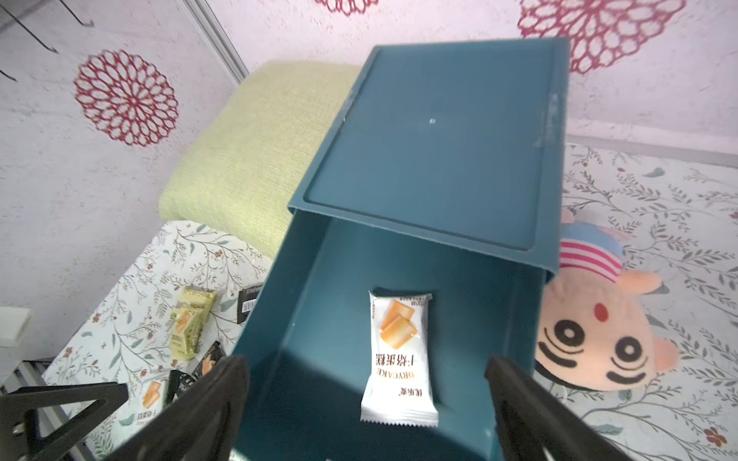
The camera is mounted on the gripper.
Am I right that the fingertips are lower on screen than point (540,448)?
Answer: Nope.
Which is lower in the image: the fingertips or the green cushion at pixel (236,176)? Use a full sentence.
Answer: The fingertips are lower in the image.
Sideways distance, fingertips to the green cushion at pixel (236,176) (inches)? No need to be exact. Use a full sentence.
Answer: Lining my fingers up with the green cushion at pixel (236,176) takes a sideways move of 8 inches to the left.
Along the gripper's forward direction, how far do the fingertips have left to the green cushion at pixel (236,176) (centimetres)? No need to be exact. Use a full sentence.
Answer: The remaining forward travel before the fingers are even with the green cushion at pixel (236,176) is 31 centimetres.
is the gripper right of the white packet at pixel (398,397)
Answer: Nope
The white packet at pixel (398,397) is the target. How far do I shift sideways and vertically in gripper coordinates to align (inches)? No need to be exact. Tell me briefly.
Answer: You'd move 1 inch to the right and 4 inches down.
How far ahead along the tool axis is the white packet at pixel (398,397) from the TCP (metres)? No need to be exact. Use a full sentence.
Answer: The fingertips would draw level with the white packet at pixel (398,397) after a forward move of 0.05 metres.
